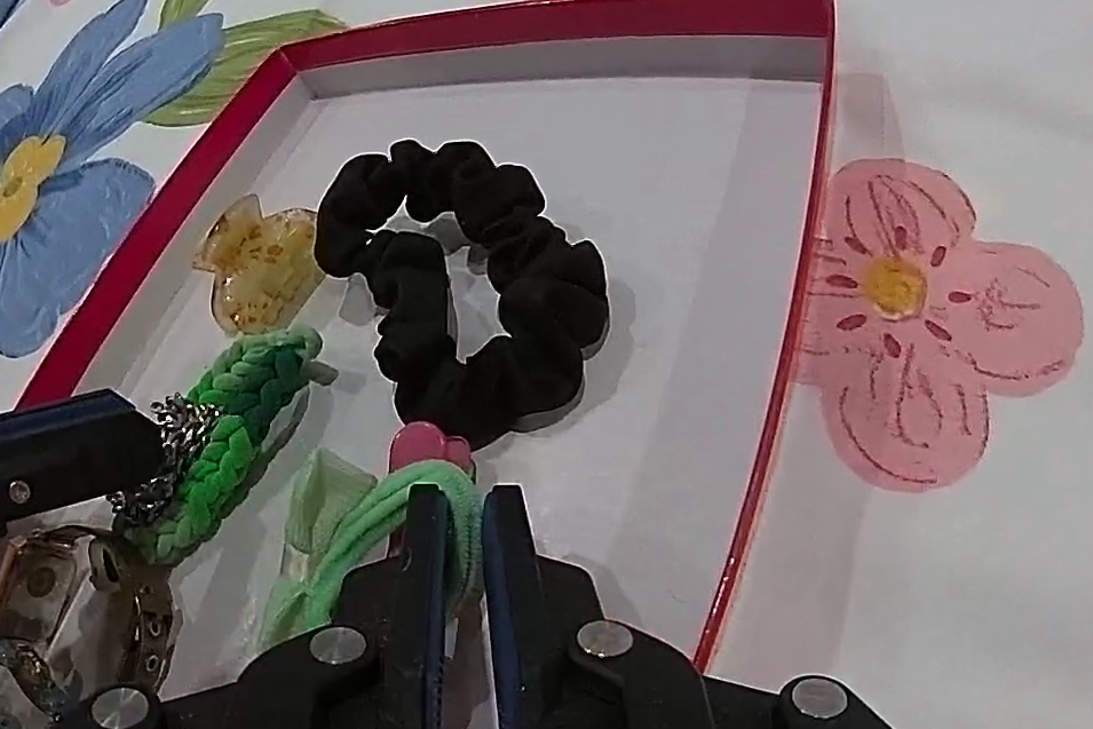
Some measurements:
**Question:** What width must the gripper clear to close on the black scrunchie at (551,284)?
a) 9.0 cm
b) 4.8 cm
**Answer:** b)

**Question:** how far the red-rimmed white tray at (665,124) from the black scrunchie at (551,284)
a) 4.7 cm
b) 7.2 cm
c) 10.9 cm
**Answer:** b)

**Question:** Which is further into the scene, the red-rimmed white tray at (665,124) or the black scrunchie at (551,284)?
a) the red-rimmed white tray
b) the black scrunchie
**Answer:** a)

